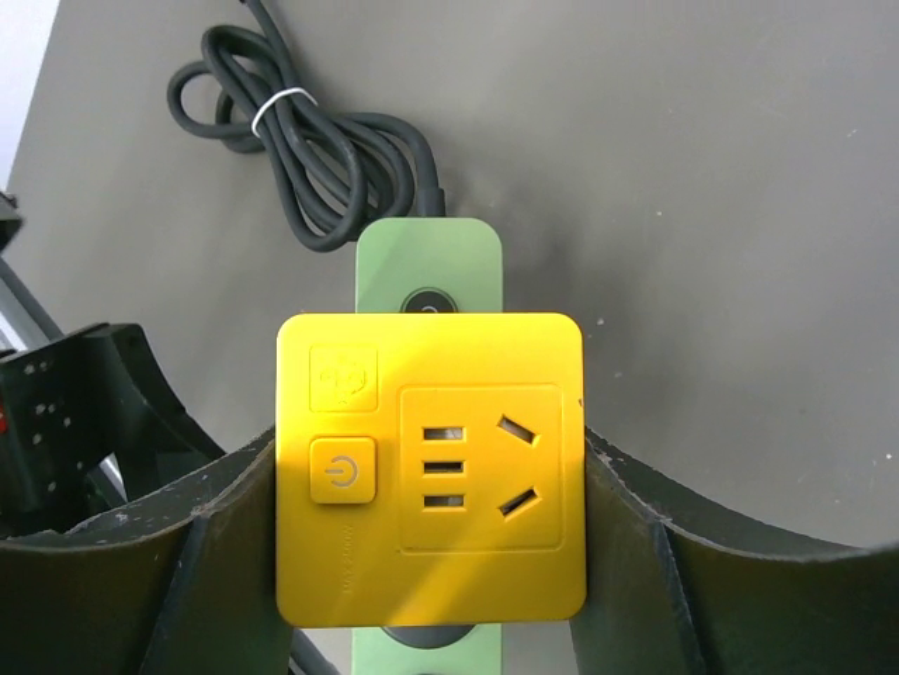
If a gradient fades the image to black at its top edge, which of the yellow plug or the green socket strip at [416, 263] would be dimmed more? Format: JSON -> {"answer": "the green socket strip"}
Cropping away the upper part of the picture bit by bit, which of the green socket strip or the yellow plug is the last to remain? Format: JSON -> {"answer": "the yellow plug"}
For a time-of-flight sensor at the lens, would the yellow plug or the green socket strip return its echo later? Answer the green socket strip or the yellow plug. Format: JSON -> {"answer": "the green socket strip"}
Adding atmospheric haze in post, where far objects fade toward gray, which of the yellow plug or the green socket strip would fade more toward gray? Format: JSON -> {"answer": "the green socket strip"}
